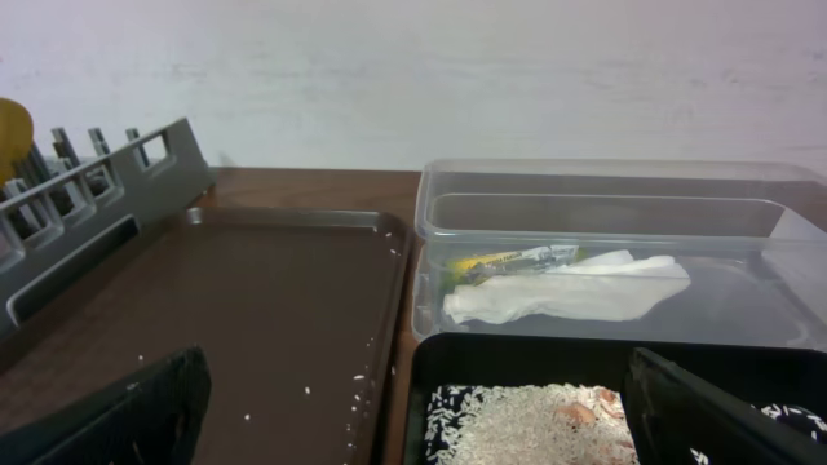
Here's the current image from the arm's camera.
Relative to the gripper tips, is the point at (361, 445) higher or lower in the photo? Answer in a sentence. The point at (361, 445) is lower in the photo.
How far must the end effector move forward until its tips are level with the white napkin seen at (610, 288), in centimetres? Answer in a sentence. In the gripper's forward direction, the gap from the tips to the white napkin seen at (610, 288) measures 21.8 cm.
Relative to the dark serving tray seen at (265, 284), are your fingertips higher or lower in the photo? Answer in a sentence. The fingertips are lower in the photo.
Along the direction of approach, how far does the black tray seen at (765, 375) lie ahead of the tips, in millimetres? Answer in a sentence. The along-axis distance from the fingertips to the black tray seen at (765, 375) works out to 134 mm.
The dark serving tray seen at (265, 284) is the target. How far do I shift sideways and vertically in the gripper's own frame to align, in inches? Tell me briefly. You'd move 5.4 in to the left and 5.4 in down.
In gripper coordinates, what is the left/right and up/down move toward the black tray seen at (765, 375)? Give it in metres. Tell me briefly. Move 0.228 m to the right and 0.124 m down.
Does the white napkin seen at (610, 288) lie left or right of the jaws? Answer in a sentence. With respect to the fingers, the white napkin seen at (610, 288) is located on the right.
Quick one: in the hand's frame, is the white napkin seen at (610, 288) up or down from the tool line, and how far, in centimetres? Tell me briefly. Move 11.2 cm down.
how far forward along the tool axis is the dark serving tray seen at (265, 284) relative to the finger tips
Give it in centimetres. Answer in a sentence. The forward distance from the fingertips along the tool axis to the dark serving tray seen at (265, 284) is 26.3 cm.
